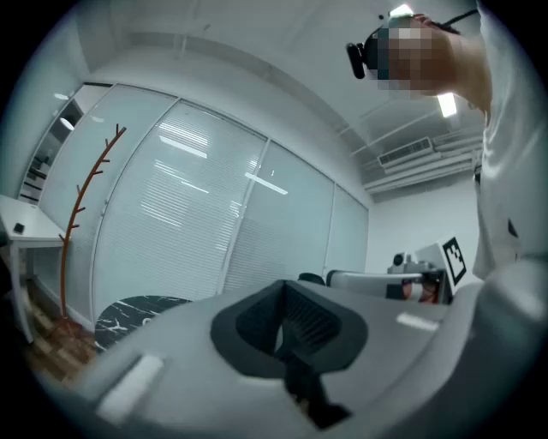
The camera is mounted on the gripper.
Pick the nearer of point (280, 218) and point (333, 253).

Going with point (280, 218).

Compare the depth of point (292, 165) and point (192, 171); which is closer to the camera?

Closer: point (192, 171)

Compute the depth of point (271, 128) in camera coordinates. Answer in feet.

4.4 feet or so.

what depth is point (197, 177) at
Answer in feet.

Its depth is about 3.1 feet.

how far away is point (262, 259) from the camera in this shot
Answer in feet.

The depth is 3.7 feet.

What is the Euclidean distance between point (292, 165) and point (192, 171)? Answer in feet.

About 3.4 feet, straight-line.

